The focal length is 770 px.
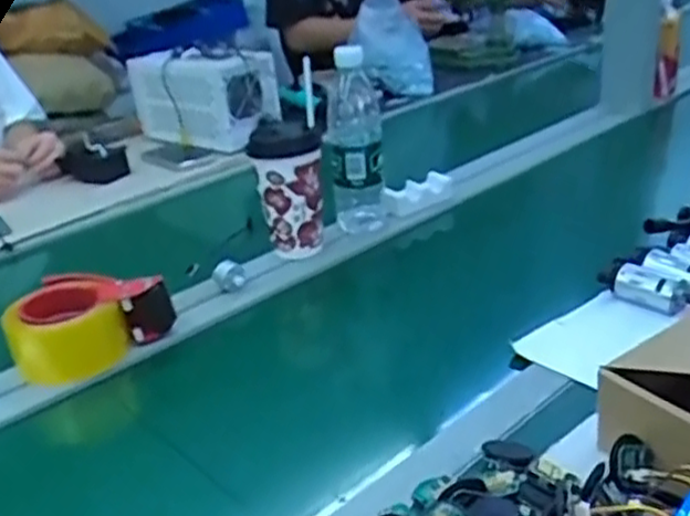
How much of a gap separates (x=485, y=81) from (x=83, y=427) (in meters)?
1.40

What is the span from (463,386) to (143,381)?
1.638ft

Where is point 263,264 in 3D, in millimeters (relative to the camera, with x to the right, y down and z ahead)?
(-98, 8, 923)

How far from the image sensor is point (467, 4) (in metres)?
1.86

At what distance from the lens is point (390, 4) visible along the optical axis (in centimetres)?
152.5

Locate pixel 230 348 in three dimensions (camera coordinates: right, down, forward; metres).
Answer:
(-0.132, 0.104, 0.882)

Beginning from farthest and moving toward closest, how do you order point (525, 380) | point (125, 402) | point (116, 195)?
point (116, 195) > point (125, 402) > point (525, 380)

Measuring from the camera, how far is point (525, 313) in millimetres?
1051

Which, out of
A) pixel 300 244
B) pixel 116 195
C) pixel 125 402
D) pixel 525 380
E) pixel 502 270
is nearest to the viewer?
pixel 525 380

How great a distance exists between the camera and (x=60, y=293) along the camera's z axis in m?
0.75

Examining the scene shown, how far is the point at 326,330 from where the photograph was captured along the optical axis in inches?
39.01

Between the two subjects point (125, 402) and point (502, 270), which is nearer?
point (125, 402)

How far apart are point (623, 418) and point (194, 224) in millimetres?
985

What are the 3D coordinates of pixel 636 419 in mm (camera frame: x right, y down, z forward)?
(197, 109, 519)

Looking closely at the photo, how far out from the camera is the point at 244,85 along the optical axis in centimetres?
128.7

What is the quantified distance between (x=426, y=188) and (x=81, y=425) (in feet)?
1.73

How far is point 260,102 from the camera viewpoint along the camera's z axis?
1.31 m

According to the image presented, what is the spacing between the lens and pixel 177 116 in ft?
4.38

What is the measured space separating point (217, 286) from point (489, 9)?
120.7 centimetres

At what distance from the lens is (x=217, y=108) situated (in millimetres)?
1314

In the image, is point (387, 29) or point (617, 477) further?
point (387, 29)

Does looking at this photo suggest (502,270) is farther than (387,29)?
No

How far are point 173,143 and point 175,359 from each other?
2.093 ft
